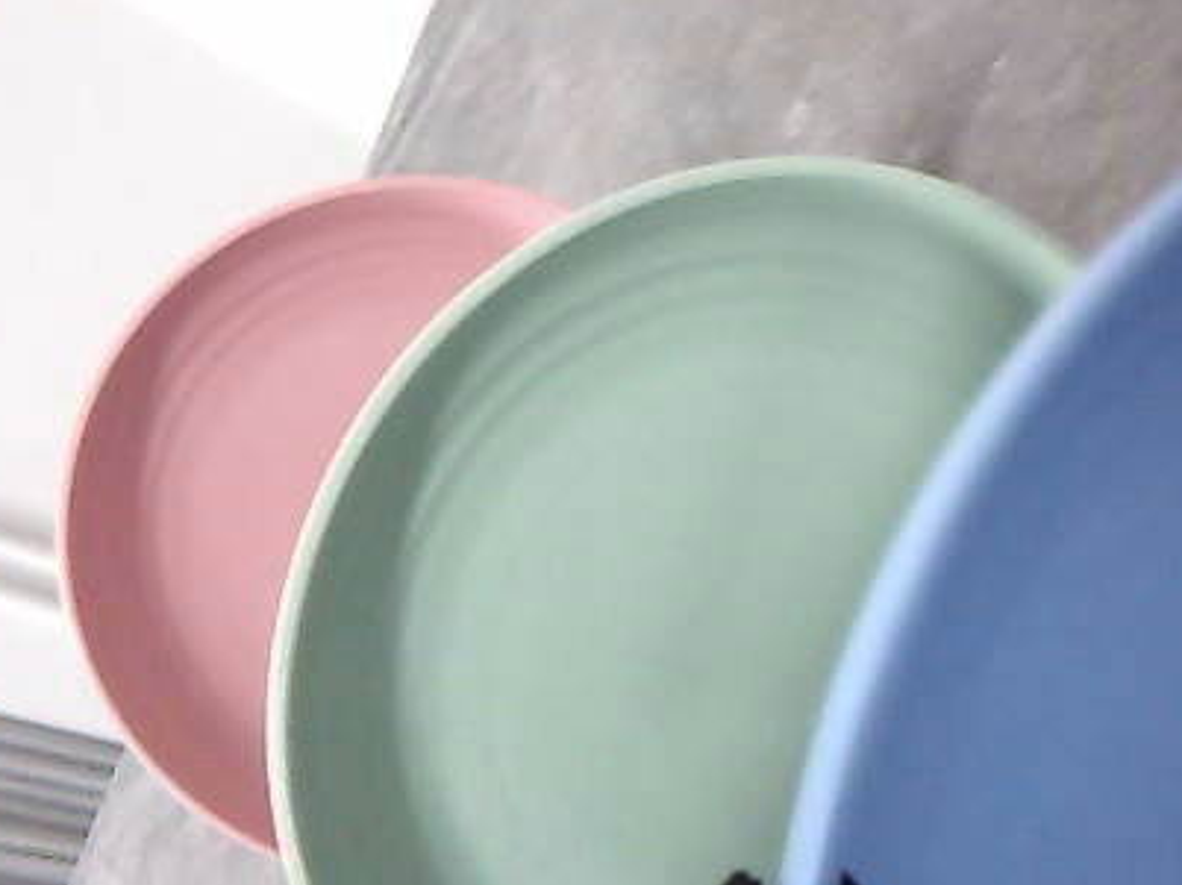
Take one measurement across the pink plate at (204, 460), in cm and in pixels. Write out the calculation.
Physical span ≈ 16.3 cm
Opposite edges: (129, 739), (382, 179)
Span in the image = √((382 - 129)² + (739 - 179)²) = 614 px
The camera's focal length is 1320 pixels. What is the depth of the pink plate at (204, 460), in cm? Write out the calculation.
Depth = focal length · physical span / span in the image = 1320 · 16.3 / 614 = 35.0 cm
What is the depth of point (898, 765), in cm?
12.2
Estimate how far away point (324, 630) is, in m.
0.22
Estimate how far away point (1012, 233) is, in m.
0.25
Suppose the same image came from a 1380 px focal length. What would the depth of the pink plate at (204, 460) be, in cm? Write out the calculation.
Depth = focal length · physical span / span in the image = 1380 · 16.3 / 614 = 36.6 cm
